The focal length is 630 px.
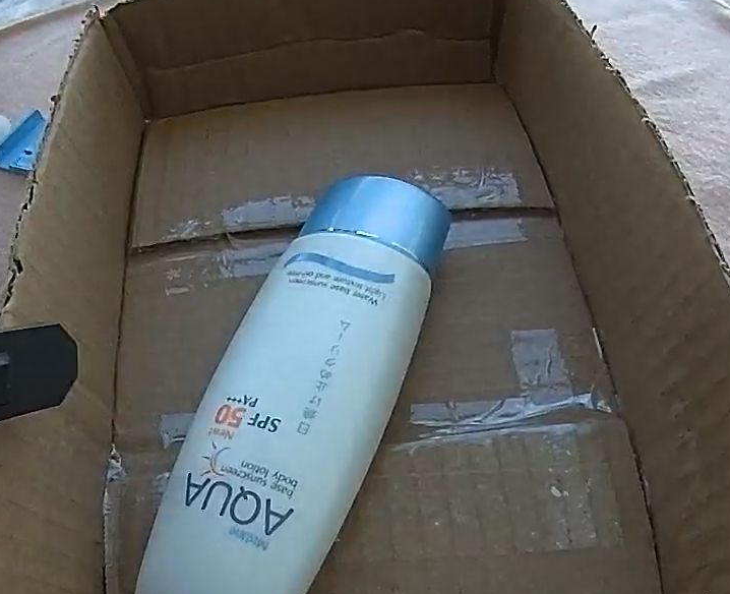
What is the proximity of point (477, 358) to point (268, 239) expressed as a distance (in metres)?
0.083

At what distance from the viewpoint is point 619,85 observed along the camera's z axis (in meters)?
0.174

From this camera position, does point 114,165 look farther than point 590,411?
Yes

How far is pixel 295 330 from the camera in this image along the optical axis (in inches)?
6.38

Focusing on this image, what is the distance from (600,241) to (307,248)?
0.302ft

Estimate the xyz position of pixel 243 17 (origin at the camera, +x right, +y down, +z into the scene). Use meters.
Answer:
(-0.044, -0.114, 0.229)

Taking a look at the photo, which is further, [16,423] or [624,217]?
[624,217]

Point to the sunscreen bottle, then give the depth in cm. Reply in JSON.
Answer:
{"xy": [295, 407], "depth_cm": 14.7}

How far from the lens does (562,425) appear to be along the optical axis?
17.5cm

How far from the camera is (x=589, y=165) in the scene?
0.197 metres

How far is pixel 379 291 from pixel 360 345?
18mm

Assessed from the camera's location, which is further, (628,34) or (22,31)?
(22,31)

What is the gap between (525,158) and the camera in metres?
0.236

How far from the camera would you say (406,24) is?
240 millimetres

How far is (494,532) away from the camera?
15.8 centimetres

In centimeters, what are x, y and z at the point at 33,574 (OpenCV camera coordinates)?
(-7.7, 6.0, 11.9)

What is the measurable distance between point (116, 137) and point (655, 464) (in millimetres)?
210

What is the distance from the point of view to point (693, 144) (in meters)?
0.254
